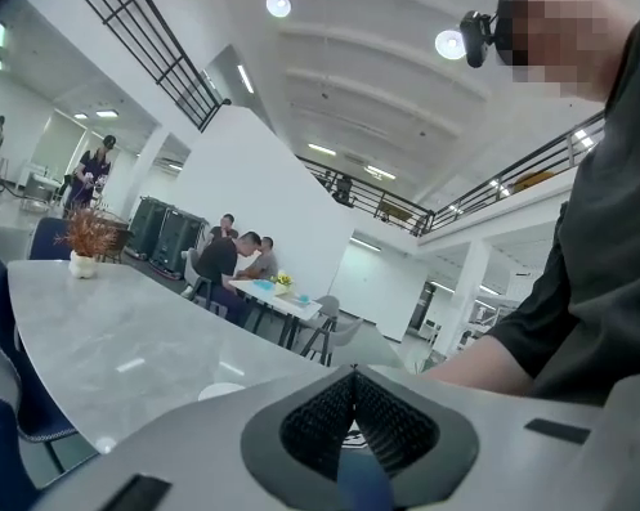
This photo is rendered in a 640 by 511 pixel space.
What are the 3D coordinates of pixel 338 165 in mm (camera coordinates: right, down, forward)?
(580, -3240, 6656)

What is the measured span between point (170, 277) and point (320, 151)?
6.202 metres

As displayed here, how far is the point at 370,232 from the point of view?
4905mm

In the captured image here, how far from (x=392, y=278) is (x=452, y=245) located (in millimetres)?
2253

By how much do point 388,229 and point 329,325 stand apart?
359.7cm

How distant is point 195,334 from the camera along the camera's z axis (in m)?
0.589

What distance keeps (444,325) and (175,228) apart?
4.409 m

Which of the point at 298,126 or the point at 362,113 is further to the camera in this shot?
the point at 298,126

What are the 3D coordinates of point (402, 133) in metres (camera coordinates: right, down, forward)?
(2.283, -3.644, 4.884)

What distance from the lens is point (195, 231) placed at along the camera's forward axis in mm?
3067

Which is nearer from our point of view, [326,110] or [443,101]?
[443,101]

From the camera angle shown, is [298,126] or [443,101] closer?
[443,101]

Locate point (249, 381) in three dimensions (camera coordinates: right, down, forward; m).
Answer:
(-0.207, 0.344, 0.473)

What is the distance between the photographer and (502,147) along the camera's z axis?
9.149ft

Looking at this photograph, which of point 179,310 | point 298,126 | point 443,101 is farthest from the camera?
point 298,126

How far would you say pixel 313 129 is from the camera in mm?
6183

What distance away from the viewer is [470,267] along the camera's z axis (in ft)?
7.256

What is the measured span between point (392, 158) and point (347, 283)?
4.468m

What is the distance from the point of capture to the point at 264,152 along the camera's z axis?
11.559ft

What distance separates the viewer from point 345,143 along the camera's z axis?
6.214m

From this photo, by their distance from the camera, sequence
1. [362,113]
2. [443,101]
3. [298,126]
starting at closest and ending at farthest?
[443,101], [362,113], [298,126]

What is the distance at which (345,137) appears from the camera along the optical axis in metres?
5.944

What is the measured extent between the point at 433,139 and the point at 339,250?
14.824ft
